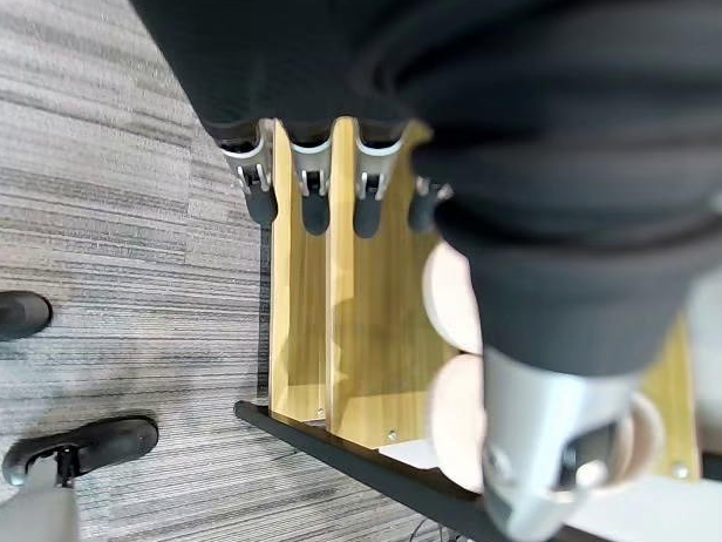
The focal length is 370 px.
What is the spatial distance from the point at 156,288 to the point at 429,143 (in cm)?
61.0

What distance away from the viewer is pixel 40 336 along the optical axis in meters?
0.496

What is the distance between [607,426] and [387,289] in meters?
0.379

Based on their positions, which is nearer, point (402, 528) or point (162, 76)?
point (162, 76)

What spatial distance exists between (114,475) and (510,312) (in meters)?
0.653

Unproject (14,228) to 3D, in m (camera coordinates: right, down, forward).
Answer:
(-0.461, -0.057, 0.499)

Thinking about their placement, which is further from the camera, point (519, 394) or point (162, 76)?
point (162, 76)

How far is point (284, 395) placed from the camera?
0.553m

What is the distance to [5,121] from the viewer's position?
51.0cm

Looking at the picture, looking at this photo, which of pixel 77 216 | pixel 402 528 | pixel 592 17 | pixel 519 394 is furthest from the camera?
pixel 402 528

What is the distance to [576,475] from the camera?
0.071m

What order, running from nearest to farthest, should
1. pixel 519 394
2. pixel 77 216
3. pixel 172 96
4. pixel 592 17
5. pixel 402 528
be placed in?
pixel 592 17, pixel 519 394, pixel 77 216, pixel 172 96, pixel 402 528

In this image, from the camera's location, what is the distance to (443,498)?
0.723 feet

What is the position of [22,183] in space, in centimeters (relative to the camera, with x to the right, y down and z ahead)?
(-45.8, -11.8, 51.1)

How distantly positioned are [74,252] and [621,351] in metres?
0.651

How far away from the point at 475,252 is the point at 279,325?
0.538 metres

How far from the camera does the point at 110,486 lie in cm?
50.9

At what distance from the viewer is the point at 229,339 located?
2.036 ft

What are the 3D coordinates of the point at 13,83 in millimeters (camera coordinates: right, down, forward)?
(-480, -258, 521)

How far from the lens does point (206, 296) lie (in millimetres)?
611

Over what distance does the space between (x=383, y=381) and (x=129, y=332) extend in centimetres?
39.4

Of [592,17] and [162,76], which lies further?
[162,76]

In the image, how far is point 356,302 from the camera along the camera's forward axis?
0.421 metres
